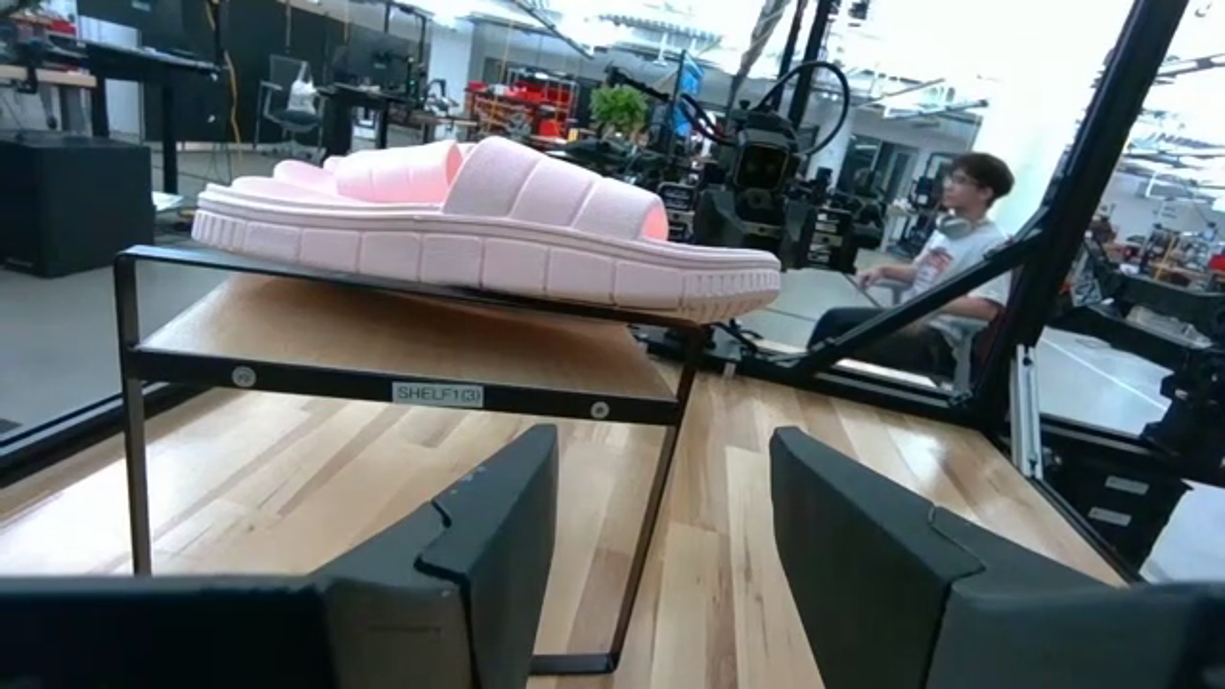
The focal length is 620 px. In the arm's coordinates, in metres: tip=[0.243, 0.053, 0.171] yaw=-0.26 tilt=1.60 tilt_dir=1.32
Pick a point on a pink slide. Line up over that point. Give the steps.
Pink slide: at (483, 217)
Where the gripper would land: below the image
Offset right in the image ≈ -0.063 m
Offset up in the image ≈ 0.127 m
Image right, in the arm's axes = (cos(yaw), sin(yaw)) = (cos(-0.26), sin(-0.26)) = (0.966, -0.257)
Image up, in the arm's axes = (-sin(yaw), cos(yaw)) = (0.257, 0.966)
Move = offset right × image right + offset up × image up = -0.063 × (0.966, -0.257) + 0.127 × (0.257, 0.966) = (-0.028, 0.139) m
New position = tip + move = (0.243, 0.053) + (-0.028, 0.139) = (0.215, 0.192) m
Distance to move = √((-0.028)² + 0.139²) = 0.142 m
Lined up to begin with (within 0.02 m)? 0.142 ≥ 0.02, so no
